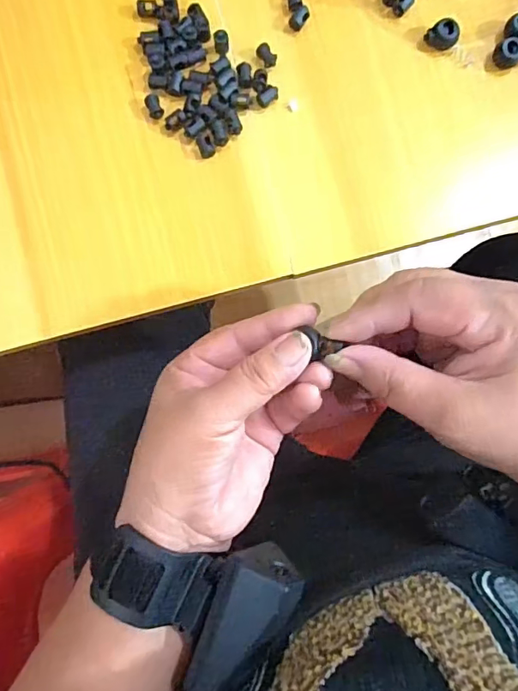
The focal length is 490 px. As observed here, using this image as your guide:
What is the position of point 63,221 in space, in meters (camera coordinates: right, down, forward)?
(-0.129, -0.081, 0.322)

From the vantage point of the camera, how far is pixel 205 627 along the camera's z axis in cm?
22.2

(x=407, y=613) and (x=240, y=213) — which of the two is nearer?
(x=407, y=613)

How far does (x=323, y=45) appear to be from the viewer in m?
0.33

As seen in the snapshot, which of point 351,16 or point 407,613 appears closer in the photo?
point 407,613

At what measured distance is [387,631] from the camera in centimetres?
21.7

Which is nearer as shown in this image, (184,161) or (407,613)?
(407,613)

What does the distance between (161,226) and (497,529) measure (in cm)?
26.2

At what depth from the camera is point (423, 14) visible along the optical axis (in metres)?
0.33

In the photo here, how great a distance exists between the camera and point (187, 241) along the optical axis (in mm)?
321

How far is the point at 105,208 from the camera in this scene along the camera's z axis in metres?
0.32

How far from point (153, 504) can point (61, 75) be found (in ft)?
0.95

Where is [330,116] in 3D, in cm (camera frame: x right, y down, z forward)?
(4.7, -15.2, 32.5)

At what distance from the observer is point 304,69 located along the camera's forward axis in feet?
1.07

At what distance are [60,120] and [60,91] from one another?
0.02 m

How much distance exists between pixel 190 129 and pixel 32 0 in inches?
5.80

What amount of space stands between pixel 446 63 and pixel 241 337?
9.56 inches

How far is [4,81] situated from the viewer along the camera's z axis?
331 millimetres

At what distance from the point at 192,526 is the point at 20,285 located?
198 mm

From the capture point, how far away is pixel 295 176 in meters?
0.32

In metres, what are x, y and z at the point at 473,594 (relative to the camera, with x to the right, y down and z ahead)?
(0.103, 0.120, 0.236)
